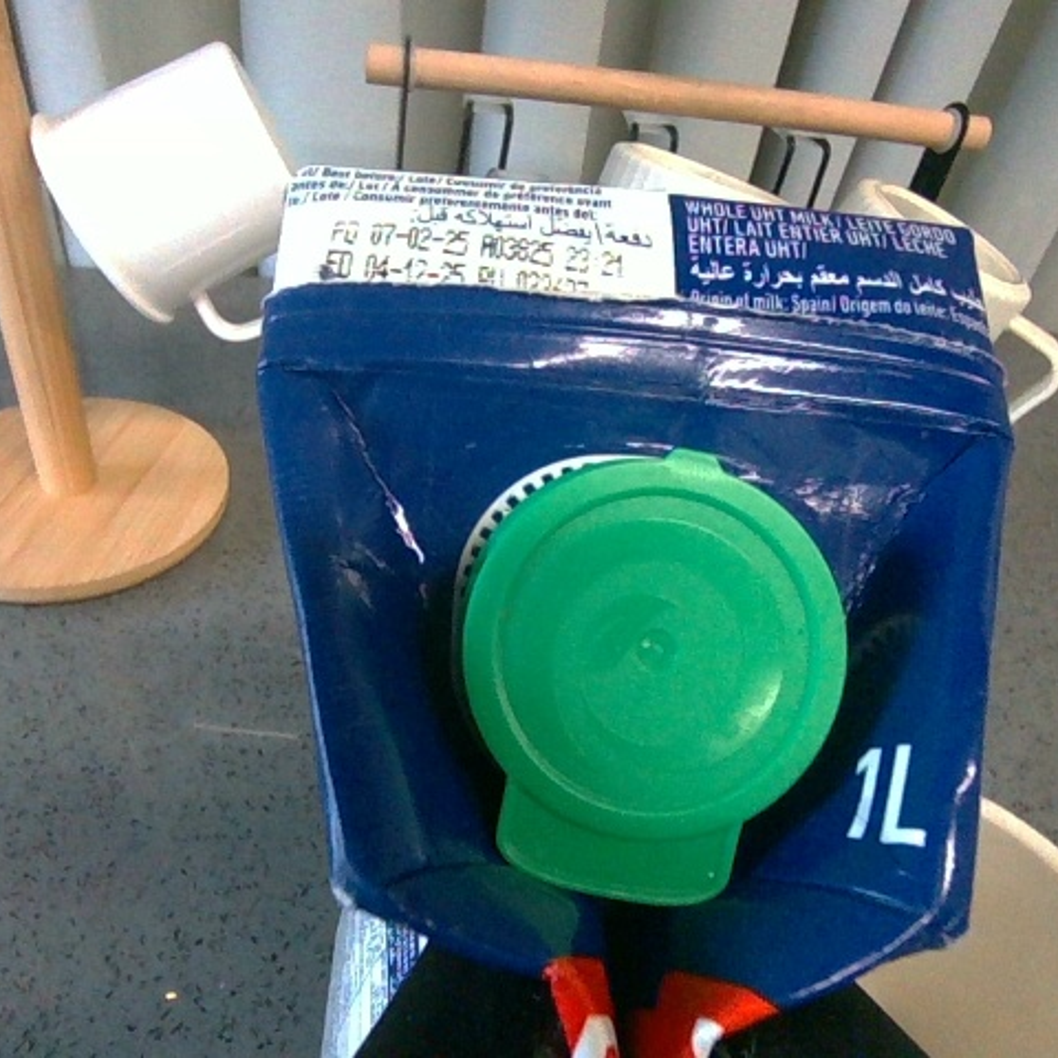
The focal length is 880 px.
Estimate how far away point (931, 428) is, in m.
0.08
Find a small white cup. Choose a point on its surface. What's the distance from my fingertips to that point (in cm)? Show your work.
Where the fingertips would meet: pixel (564, 728), depth ≈ 10.2 cm
Small white cup: pixel (166, 177), depth ≈ 27.0 cm
Forward = object depth - fingertip depth = 27.0 - 10.2 = 16.8 cm
Right of the fingertips ≈ -10.8 cm
Down from the fingertips ≈ -13.4 cm
Distance = sqrt(forward^2 + right^2 + down^2) = sqrt(16.8^2 + (-10.8)^2 + (-13.4)^2) = 24.1 cm
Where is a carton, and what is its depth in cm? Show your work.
Location: (633, 331)
Edges: (293, 596), (989, 658)
Size in pixels = sqrt((989 - 293)^2 + (658 - 596)^2) = 699 px
Real size ≈ 5.6 cm
Distance from the camera = focal length * real size / size in pixels = 880 * 5.6 / 699 = 7.1 cm
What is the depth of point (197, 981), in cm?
23.1
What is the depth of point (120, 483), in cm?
36.4
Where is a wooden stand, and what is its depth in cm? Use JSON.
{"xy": [12, 289], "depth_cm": 29.7}
